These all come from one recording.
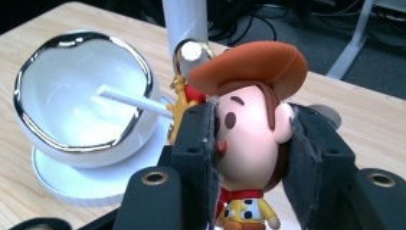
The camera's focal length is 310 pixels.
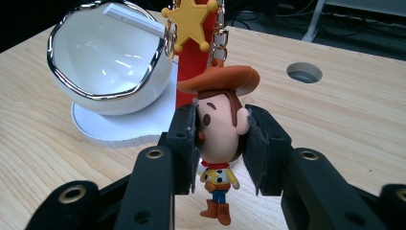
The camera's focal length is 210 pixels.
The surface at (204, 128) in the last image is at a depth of 95 mm.
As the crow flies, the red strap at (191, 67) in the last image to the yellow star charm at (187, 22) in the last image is 22 mm.
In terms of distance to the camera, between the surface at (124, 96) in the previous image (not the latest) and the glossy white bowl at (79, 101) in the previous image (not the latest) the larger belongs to the glossy white bowl at (79, 101) in the previous image (not the latest).
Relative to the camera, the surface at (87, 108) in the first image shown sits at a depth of 358 mm.
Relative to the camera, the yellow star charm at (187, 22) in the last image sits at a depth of 84 mm.
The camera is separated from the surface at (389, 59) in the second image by 314 mm.
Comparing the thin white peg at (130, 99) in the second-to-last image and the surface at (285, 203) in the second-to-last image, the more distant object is the surface at (285, 203) in the second-to-last image.
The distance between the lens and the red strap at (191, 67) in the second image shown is 101 mm.
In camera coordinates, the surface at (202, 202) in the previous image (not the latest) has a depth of 79 mm.
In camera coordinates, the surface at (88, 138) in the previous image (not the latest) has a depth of 348 mm.
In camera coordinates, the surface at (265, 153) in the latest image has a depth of 75 mm.
